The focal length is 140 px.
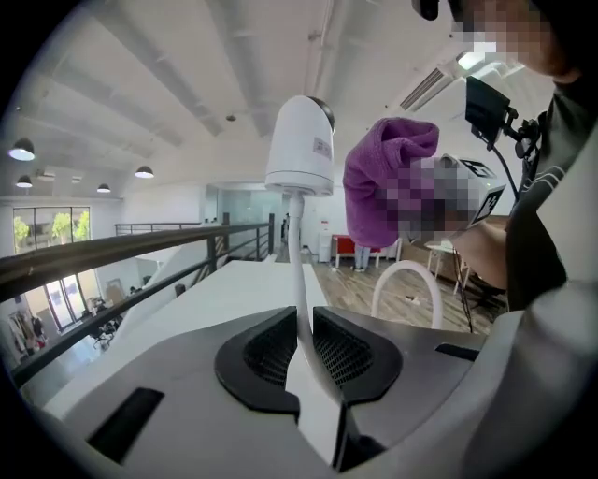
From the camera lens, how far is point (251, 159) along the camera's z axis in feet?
13.586

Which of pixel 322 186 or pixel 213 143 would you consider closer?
pixel 322 186

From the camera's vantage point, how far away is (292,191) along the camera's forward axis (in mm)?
137

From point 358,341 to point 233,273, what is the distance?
32.81 inches

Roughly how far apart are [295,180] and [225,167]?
528.7 cm

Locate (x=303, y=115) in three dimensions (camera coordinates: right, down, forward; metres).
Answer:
(0.000, -0.111, 0.104)

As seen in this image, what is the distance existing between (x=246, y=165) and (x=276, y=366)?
514.1cm

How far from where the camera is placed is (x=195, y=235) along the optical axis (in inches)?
28.05

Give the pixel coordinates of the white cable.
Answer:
(296,248)

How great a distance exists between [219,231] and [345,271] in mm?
3013

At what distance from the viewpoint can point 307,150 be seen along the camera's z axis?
0.336ft

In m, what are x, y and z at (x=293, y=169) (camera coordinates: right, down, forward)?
(-0.007, -0.053, 0.103)

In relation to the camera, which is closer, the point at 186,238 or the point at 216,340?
the point at 216,340

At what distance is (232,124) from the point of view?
3351 millimetres

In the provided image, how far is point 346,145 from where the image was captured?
399.0 cm

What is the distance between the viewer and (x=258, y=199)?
571.8 cm

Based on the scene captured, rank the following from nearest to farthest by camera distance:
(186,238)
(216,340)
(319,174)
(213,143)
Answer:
1. (216,340)
2. (319,174)
3. (186,238)
4. (213,143)

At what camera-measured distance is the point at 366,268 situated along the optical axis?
11.707ft
